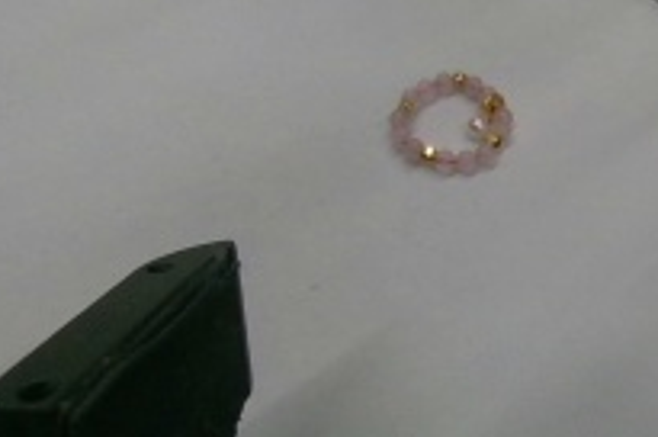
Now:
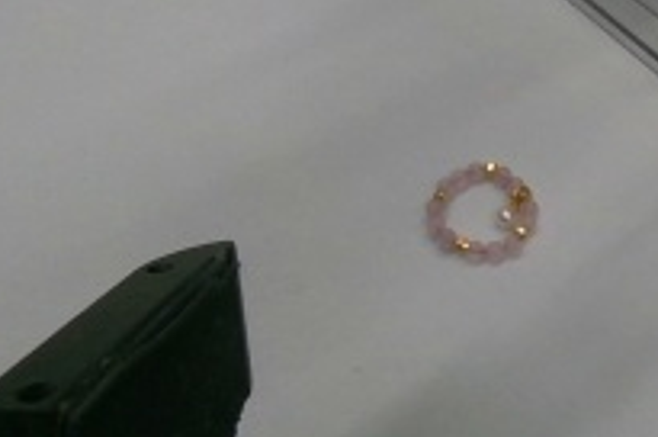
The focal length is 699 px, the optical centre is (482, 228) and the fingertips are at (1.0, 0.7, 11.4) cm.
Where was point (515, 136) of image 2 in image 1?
[485, 47]
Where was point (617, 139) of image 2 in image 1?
[596, 49]
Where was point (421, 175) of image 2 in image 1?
[385, 82]
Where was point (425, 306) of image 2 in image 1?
[391, 219]
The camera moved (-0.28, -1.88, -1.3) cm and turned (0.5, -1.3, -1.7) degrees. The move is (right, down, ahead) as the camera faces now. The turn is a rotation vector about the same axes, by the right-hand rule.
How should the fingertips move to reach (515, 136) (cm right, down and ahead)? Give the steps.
Match in image 1: (485, 47)
Lens distortion: small
With the camera's turn undone = (485, 47) rotated by (-0.5, 1.3, 1.7) degrees = (506, 54)
Shift in y = 54 - 136 = -82 px
Pixels from centre = 54 - 228 = -174 px
Depth = (focal length × move down - pixels from centre × move ahead) / shift = (699 × (-1.88) - (-174) × (-1.3)) / (-82) = (-1314.12 - 226.2) / (-82) = -1540.32 / (-82) = 18.8 cm
Right of the camera = (x - centre x) × depth / focal length = (515 - 482) × 18.8 / 699 = 0.9 cm
Down from the camera = (y - centre y) × depth / focal length = (136 - 228) × 18.8 / 699 = -2.5 cm
Offset = (right, down, depth) - fingertips = (0.9, -2.5, 18.8) - (1.0, 0.7, 11.4) = (-0.1, -3.2, 7.4) cm
Would the fingertips close on that exact spot? no
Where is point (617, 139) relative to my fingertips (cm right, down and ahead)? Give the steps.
Match in image 1: (596, 49)
Lens distortion: small
With the camera's turn undone = (596, 49) rotated by (-0.5, 1.3, 1.7) degrees = (617, 58)
Shift in y = 58 - 139 = -81 px
Pixels from centre = 58 - 228 = -170 px
Depth = (focal length × move down - pixels from centre × move ahead) / shift = (699 × (-1.88) - (-170) × (-1.3)) / (-81) = (-1314.12 - 221) / (-81) = -1535.12 / (-81) = 19.0 cm
Right of the camera = (x - centre x) × depth / focal length = (617 - 482) × 19.0 / 699 = 3.7 cm
Down from the camera = (y - centre y) × depth / focal length = (139 - 228) × 19.0 / 699 = -2.4 cm
Offset = (right, down, depth) - fingertips = (3.7, -2.4, 19.0) - (1.0, 0.7, 11.4) = (2.7, -3.1, 7.6) cm
Would the fingertips close on that exact spot? no
